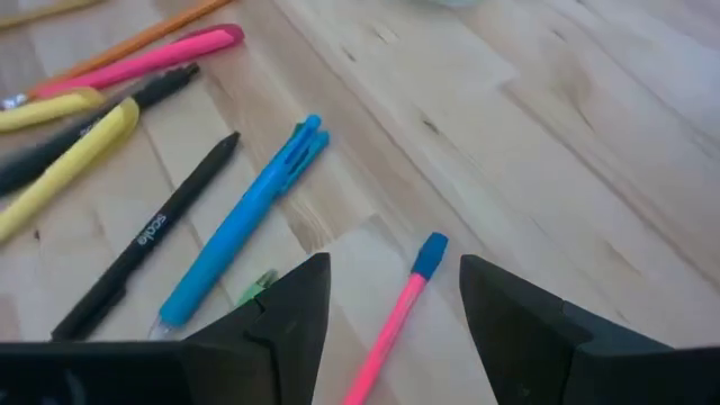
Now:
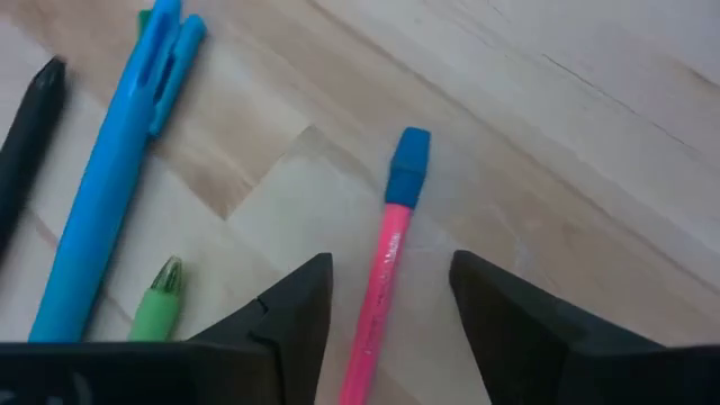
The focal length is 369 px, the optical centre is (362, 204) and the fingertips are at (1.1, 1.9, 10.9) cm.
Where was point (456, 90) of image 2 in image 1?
[468, 218]
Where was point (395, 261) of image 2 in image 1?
[408, 310]
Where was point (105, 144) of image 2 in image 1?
[253, 191]
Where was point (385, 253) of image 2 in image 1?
[403, 304]
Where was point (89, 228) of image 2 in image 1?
[228, 240]
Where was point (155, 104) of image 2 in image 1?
[289, 175]
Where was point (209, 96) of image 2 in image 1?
[319, 177]
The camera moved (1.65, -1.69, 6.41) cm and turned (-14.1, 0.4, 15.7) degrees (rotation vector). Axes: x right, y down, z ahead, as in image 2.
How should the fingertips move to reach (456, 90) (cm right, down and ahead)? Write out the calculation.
Same point in image 1: (468, 218)
Lens distortion: small
With the camera's turn undone = (468, 218) rotated by (14.1, -0.4, -15.7) degrees = (456, 97)
Parallax in y = 97 - 90 = 7 px, too small to triangulate
Estimated depth: about 11.0 cm
Right of the camera = (x - centre x) * depth / focal length = (456 - 362) * 11.0 / 369 = 2.8 cm
Down from the camera = (y - centre y) * depth / focal length = (90 - 204) * 11.0 / 369 = -3.4 cm
From the fingertips = (right, down, depth) - fingertips = (2.8, -3.4, 11.0) - (1.1, 1.9, 10.9) = (1.7, -5.3, 0.1) cm
Between the fingers? no
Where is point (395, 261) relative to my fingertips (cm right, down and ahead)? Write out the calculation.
Same point in image 1: (408, 310)
Lens distortion: small
With the camera's turn undone = (408, 310) rotated by (14.1, -0.4, -15.7) degrees = (418, 202)
Parallax in y = 202 - 261 = -59 px
Pixels from centre = 202 - 204 = -2 px
Depth = (focal length * move down - pixels from centre * move ahead) / parallax = (369 * (-1.69) - (-2) * 6.41) / (-59) = (-623.61 - (-12.82)) / (-59) = -610.79 / (-59) = 10.4 cm
Right of the camera = (x - centre x) * depth / focal length = (395 - 362) * 10.4 / 369 = 0.9 cm
Down from the camera = (y - centre y) * depth / focal length = (261 - 204) * 10.4 / 369 = 1.6 cm
From the fingertips = (right, down, depth) - fingertips = (0.9, 1.6, 10.4) - (1.1, 1.9, 10.9) = (-0.2, -0.3, -0.5) cm
Between the fingers? yes
